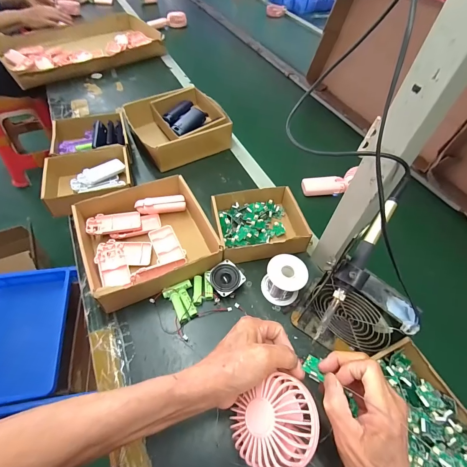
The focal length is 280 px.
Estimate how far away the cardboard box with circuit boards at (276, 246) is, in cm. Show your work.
Edge pixels: (217, 233), (304, 218)
Physical size across the view ≈ 17.5 cm
Apparent size = √((304 - 217)² + (233 - 218)²) = 88 px
Depth = focal length × physical size / apparent size = 280 × 17.5 / 88 = 55.7 cm
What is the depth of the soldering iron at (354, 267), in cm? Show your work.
Edge pixels: (403, 175), (408, 332)
Physical size across the view ≈ 18.2 cm
Apparent size = √((408 - 403)² + (332 - 175)²) = 157 px
Depth = focal length × physical size / apparent size = 280 × 18.2 / 157 = 32.5 cm
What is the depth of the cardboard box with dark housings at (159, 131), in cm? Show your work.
Edge pixels: (139, 141), (223, 110)
Physical size across the view ≈ 23.5 cm
Apparent size = √((223 - 139)² + (141 - 110)²) = 90 px
Depth = focal length × physical size / apparent size = 280 × 23.5 / 90 = 73.1 cm
